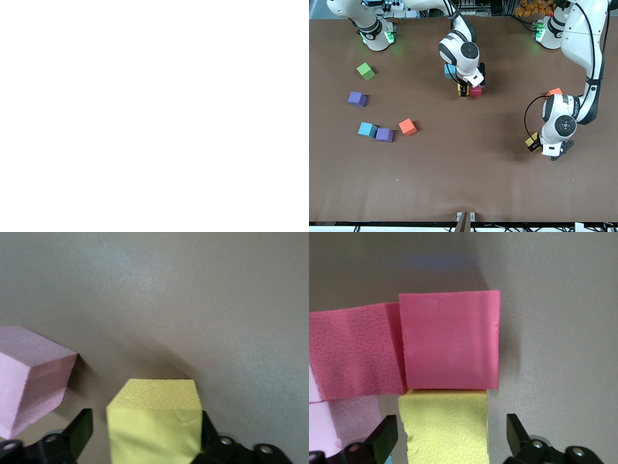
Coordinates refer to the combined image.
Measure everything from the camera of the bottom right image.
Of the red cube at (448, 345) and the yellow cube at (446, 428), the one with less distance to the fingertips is the yellow cube.
